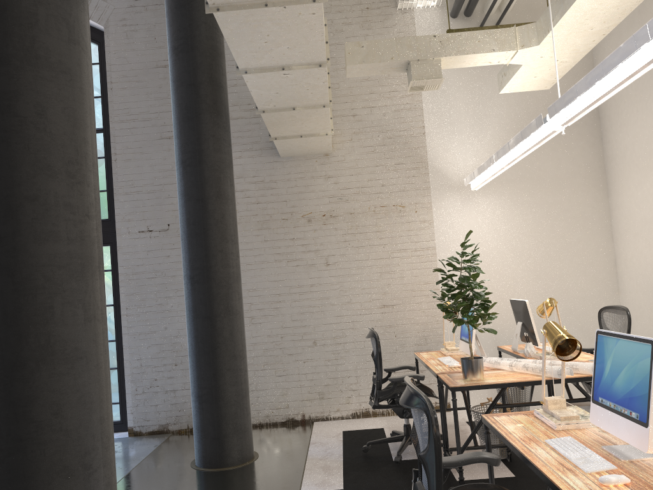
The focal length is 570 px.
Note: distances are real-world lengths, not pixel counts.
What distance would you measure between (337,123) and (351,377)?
2884 millimetres

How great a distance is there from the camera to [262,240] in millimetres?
6434

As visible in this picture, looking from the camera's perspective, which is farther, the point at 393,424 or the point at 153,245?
the point at 153,245

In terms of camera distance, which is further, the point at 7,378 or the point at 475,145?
the point at 475,145

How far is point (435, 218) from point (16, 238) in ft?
16.5

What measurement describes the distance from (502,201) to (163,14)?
448 centimetres

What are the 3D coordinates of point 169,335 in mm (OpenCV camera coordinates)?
(-1779, 922, 6401)

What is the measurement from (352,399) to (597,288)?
3.00 metres

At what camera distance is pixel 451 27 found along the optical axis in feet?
21.4

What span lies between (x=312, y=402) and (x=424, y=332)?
4.87 feet

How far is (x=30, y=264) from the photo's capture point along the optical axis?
6.36ft

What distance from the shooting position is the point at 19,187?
1.94 meters

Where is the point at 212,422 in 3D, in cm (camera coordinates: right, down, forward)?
(-99, 146, 492)

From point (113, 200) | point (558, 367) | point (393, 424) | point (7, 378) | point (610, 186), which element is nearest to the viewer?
point (7, 378)

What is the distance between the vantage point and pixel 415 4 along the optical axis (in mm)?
6476

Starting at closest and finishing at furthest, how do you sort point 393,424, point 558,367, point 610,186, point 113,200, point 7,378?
1. point 7,378
2. point 558,367
3. point 393,424
4. point 610,186
5. point 113,200

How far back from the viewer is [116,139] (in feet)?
21.5

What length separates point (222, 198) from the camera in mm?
5101

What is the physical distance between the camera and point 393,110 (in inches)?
255

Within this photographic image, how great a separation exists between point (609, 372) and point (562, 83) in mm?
4953

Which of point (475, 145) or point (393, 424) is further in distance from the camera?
point (475, 145)

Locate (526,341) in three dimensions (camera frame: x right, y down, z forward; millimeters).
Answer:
(1868, 821, 5284)

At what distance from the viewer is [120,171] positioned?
21.4 feet
